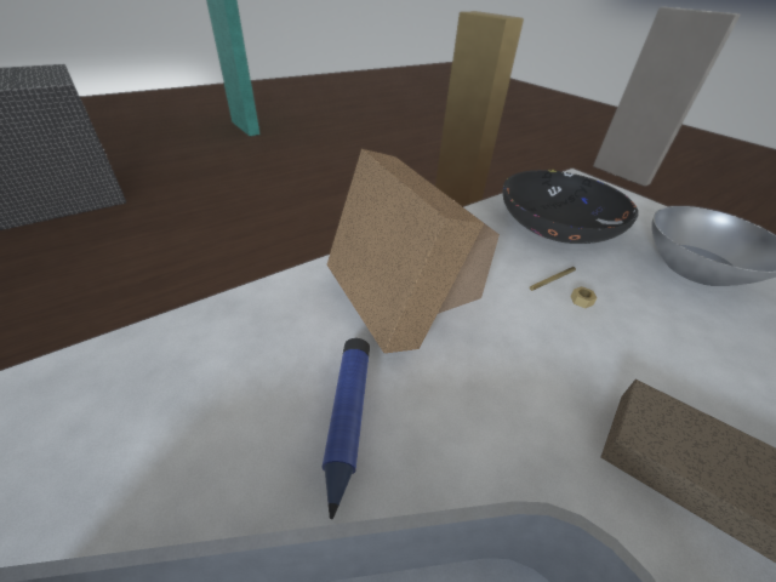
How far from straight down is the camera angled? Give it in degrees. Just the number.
49
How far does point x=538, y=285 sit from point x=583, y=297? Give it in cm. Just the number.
3.5
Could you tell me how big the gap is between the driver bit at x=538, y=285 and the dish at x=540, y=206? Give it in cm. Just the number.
3.1
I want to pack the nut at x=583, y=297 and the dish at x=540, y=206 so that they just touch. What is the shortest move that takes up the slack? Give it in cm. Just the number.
6.2
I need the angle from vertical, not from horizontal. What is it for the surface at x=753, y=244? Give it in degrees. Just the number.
32
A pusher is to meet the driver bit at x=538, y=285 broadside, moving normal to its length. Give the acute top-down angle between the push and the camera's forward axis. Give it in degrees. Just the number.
32
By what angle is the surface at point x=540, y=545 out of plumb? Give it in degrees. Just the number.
0
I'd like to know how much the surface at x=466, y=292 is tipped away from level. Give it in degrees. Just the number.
90
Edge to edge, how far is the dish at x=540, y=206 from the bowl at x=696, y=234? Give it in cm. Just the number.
1.2
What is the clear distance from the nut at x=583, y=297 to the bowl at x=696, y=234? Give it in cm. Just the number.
8.5
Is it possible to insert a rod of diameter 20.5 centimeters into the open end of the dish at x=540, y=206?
no
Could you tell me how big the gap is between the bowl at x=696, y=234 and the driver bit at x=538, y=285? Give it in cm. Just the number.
7.7
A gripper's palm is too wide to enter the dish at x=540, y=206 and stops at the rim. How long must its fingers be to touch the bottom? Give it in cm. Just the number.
2.7
